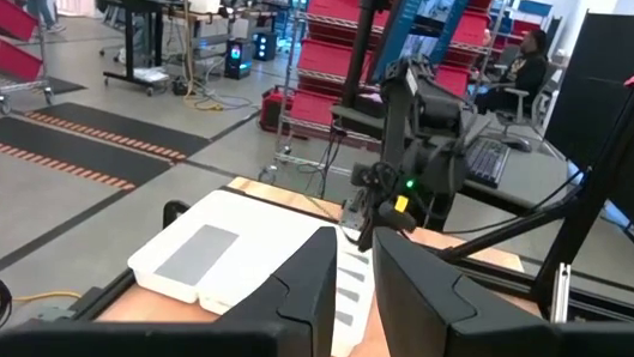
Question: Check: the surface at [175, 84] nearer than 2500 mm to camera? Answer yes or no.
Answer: No.

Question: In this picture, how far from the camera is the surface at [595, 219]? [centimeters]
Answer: Roughly 69.4 cm from the viewpoint.

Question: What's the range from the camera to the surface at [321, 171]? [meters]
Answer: 3.070 m.

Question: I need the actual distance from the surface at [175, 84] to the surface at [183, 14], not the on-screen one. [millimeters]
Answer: Roughly 762 mm in a straight line.

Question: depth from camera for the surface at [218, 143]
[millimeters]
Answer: Its depth is about 3365 mm.

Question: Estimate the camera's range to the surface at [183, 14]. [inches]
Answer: 168.7 in from the camera.

